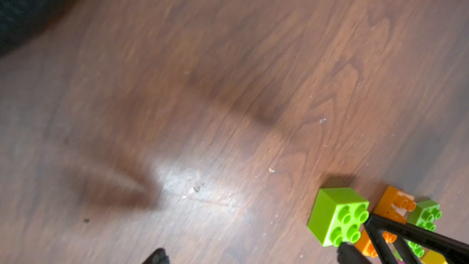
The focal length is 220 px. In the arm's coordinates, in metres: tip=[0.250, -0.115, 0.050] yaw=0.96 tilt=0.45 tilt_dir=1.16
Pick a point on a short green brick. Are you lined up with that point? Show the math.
Short green brick: at (340, 208)
Where the gripper would land: (225, 189)
Offset right in the image ≈ 0.076 m
Offset up in the image ≈ -0.025 m
Image right, in the arm's axes = (cos(yaw), sin(yaw)) = (cos(0.96), sin(0.96)) = (0.574, 0.819)
Image up, in the arm's axes = (-sin(yaw), cos(yaw)) = (-0.819, 0.574)
Move = offset right · image right + offset up · image up = 0.076 · (0.574, 0.819) + (-0.025) · (-0.819, 0.574) = (0.064, 0.048) m
New position = tip + move = (0.250, -0.115) + (0.064, 0.048) = (0.314, -0.067) m
Length of the move = √(0.064² + 0.048²) = 0.080 m
Lined up (within 0.02 m)? 0.080 ≥ 0.02, so no
